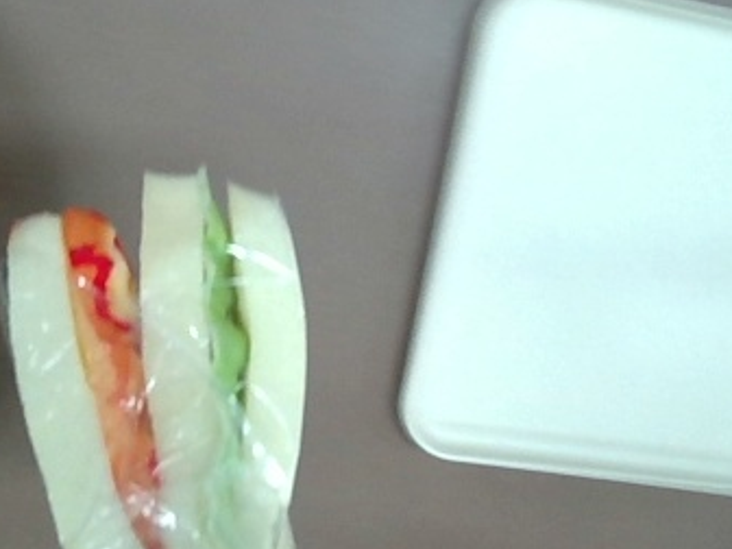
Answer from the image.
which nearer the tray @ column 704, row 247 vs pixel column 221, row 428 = pixel column 221, row 428
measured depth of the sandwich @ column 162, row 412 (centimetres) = 13.1
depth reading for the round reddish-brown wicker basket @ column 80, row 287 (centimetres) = no round reddish-brown wicker basket in view
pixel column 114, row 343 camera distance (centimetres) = 13.7
